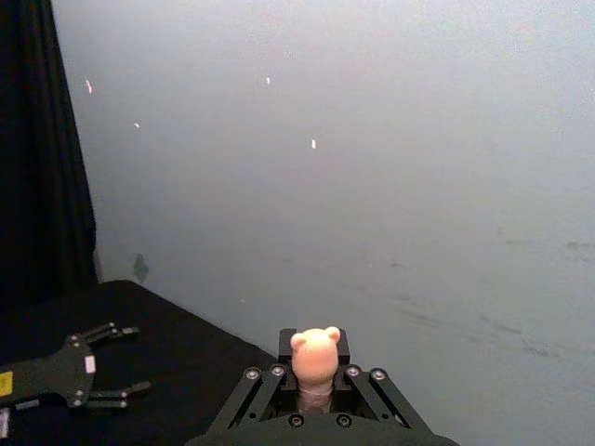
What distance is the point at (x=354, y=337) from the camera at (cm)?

51.8 cm

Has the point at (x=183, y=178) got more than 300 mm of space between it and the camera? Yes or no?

yes

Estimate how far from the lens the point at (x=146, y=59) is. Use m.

0.674 m

